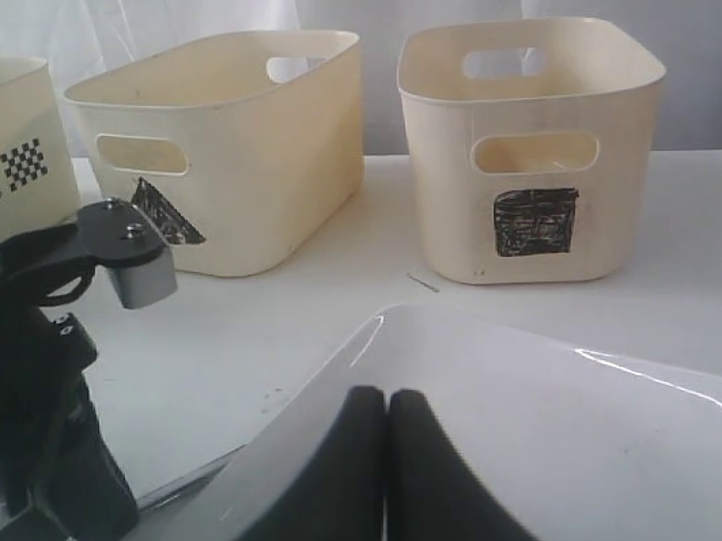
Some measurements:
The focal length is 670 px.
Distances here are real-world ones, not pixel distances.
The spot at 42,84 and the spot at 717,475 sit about fifty-nine centimetres from each other.
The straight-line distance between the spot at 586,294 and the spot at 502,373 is eleven centimetres.
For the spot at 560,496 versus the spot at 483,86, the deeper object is the spot at 483,86.
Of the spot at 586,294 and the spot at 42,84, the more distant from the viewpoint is the spot at 42,84.
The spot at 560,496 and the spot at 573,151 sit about thirty centimetres from each other.
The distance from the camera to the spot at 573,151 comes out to fifty-three centimetres.
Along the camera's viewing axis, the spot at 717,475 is thirty-two centimetres out.
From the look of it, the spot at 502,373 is forty centimetres from the camera.
